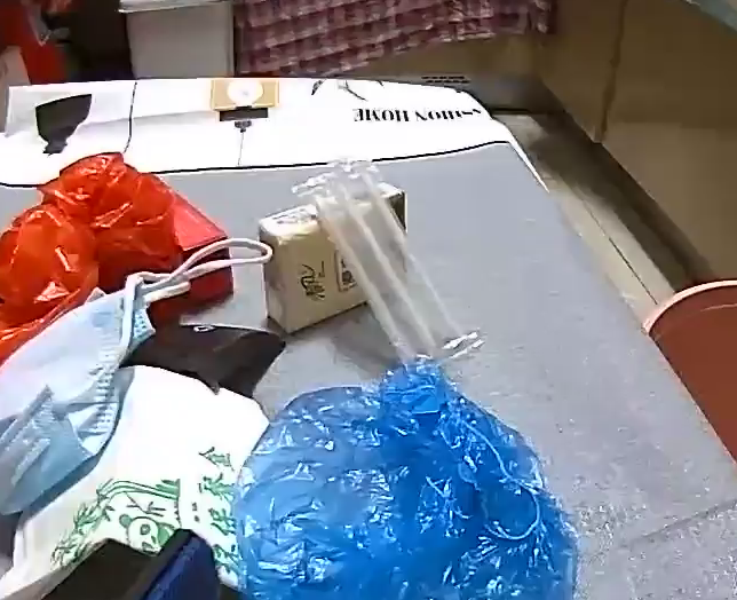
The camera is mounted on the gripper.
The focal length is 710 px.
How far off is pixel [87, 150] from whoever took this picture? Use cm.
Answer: ~53.2 cm
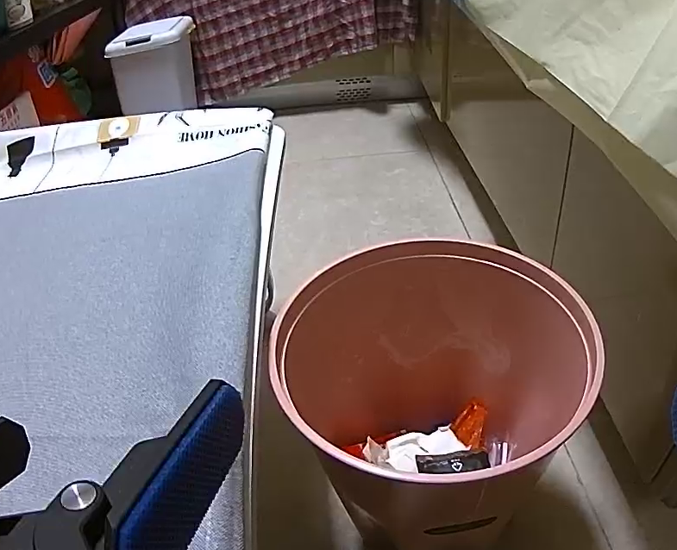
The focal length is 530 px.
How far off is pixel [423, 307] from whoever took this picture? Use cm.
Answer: ~50.3 cm
